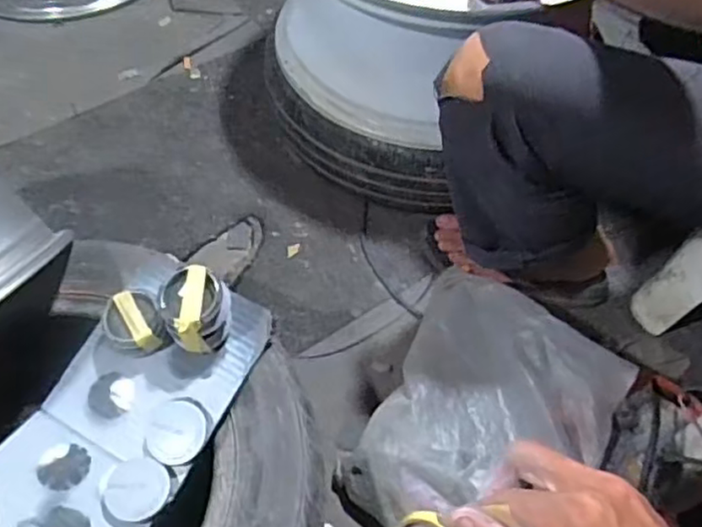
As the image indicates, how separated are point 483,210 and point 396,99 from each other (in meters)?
0.249

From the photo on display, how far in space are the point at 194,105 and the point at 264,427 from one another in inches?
26.59

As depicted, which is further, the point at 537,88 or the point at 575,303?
the point at 575,303

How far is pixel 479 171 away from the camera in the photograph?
636 mm

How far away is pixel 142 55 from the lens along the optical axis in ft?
3.887

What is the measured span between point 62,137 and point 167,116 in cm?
17.5

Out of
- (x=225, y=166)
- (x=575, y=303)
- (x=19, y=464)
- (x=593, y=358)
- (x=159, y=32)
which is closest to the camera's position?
(x=19, y=464)

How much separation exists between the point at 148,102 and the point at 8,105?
0.235 meters

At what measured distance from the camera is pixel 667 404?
0.740 m

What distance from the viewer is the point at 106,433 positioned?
63.4cm

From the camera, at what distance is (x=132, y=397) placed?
64.2cm

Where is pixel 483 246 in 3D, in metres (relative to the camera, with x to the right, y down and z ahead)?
(0.149, -0.019, 0.762)

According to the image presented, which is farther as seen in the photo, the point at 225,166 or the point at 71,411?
the point at 225,166

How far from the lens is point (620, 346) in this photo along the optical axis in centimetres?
84.9

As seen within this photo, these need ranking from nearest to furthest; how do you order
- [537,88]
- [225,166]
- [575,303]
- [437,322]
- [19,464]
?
[537,88] < [19,464] < [437,322] < [575,303] < [225,166]

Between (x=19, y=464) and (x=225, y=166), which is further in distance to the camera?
(x=225, y=166)

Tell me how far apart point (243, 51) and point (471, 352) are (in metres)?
0.734

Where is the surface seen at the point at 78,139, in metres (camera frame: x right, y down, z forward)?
(-0.447, -0.203, 1.070)

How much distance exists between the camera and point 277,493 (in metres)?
0.586

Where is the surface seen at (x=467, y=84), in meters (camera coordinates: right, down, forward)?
(0.098, -0.151, 0.572)

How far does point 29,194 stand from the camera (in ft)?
3.264

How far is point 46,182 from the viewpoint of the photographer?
1013 millimetres

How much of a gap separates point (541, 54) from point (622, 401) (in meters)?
0.369
